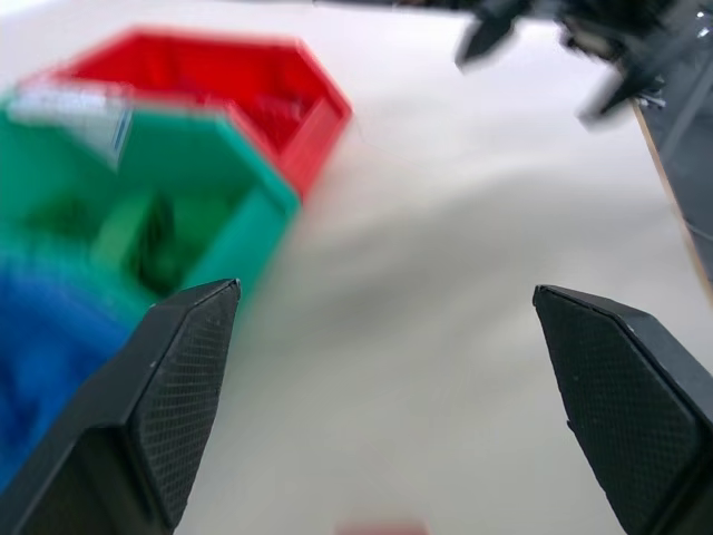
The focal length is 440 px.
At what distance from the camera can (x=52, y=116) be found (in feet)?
0.793

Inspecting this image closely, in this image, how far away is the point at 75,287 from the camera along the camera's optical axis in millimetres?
159

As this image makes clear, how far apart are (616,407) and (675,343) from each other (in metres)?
0.014

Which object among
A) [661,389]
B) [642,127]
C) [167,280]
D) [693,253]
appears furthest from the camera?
[642,127]

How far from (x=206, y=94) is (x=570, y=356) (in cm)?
36.3

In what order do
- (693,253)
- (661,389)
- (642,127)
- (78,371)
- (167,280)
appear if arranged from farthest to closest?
(642,127) > (693,253) > (167,280) > (78,371) > (661,389)

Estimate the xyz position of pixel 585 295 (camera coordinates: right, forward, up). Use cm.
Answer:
(4.7, 9.0, -0.5)

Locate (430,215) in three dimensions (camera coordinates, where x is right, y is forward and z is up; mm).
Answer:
(51, 305, 37)

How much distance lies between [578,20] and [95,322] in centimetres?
28.4

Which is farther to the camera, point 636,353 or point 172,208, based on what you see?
point 172,208

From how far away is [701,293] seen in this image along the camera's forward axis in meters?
0.249

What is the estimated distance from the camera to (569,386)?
0.285 feet

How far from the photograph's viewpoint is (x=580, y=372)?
82 millimetres

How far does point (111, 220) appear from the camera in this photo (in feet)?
0.789

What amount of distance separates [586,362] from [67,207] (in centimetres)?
28.2

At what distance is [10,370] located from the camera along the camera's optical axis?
0.168 metres

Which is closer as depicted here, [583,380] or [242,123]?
[583,380]

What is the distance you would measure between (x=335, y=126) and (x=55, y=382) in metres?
0.242

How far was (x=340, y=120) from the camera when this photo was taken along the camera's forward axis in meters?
0.334

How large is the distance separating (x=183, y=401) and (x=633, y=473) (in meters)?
0.071

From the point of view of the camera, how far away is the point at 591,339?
7.9 cm

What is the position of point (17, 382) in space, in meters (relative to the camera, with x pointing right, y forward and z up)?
(-0.131, 0.167, -0.044)
